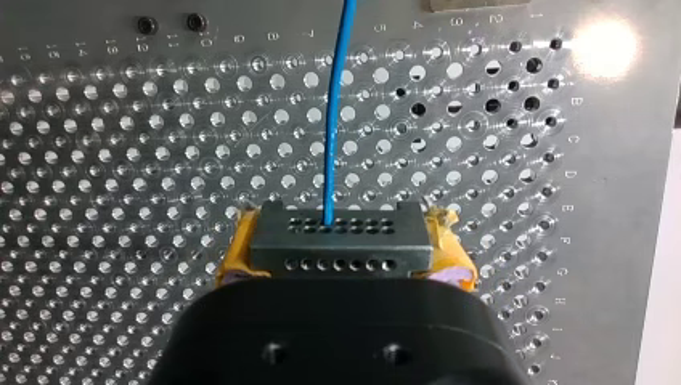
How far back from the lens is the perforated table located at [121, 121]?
30.6 centimetres
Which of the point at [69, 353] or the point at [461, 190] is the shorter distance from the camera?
the point at [461, 190]
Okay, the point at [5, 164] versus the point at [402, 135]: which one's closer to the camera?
the point at [402, 135]
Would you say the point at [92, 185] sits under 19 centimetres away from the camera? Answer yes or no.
no
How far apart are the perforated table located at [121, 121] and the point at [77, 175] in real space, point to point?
5.2 centimetres
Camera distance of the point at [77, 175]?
32.3 centimetres
